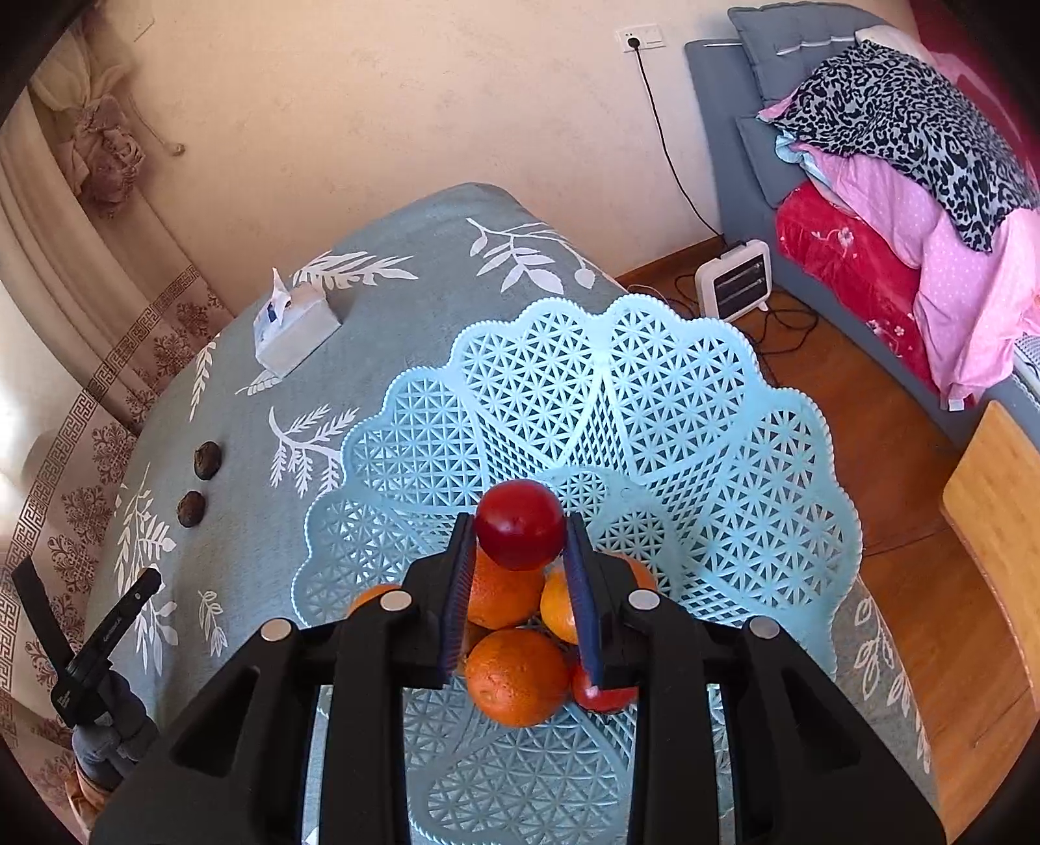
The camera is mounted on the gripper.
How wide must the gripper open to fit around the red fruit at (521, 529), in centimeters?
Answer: 2.7
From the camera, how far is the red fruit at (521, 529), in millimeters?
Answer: 113
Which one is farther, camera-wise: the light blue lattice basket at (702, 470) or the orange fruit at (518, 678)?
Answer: light blue lattice basket
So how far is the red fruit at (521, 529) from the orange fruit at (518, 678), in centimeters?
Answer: 5.5
